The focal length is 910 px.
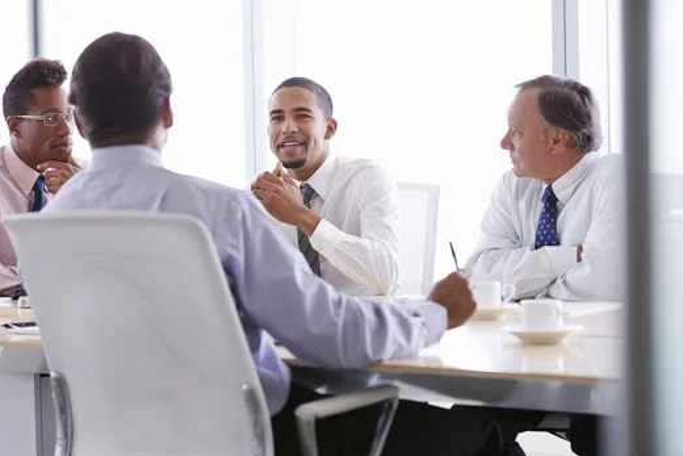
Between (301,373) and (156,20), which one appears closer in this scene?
(301,373)

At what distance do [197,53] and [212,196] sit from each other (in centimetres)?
421

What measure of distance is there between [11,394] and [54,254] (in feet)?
2.76

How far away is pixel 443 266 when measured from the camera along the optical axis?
16.4 feet

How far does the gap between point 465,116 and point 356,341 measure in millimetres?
3529

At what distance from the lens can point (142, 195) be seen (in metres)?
1.48

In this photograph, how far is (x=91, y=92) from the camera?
1.52m

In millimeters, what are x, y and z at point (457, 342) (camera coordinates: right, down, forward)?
(223, 219, 1743)

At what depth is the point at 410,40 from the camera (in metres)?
4.95

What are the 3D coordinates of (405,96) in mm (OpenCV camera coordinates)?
(350, -722, 4987)

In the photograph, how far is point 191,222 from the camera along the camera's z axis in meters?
1.25

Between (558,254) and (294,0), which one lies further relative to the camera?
(294,0)

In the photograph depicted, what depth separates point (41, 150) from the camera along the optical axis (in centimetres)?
325

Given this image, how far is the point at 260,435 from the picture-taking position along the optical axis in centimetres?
138

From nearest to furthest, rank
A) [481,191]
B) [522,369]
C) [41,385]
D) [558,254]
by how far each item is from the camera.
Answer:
[522,369]
[41,385]
[558,254]
[481,191]

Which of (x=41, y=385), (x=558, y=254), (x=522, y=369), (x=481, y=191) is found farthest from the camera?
(x=481, y=191)

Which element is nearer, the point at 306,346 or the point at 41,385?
the point at 306,346

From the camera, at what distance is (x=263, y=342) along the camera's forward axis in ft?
5.08

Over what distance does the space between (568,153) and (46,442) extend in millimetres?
1890

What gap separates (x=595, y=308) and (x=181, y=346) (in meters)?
1.21

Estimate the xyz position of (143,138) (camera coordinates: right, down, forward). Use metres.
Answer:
(-0.34, -0.15, 1.56)

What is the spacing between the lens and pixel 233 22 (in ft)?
17.6

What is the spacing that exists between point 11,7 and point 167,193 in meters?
4.89
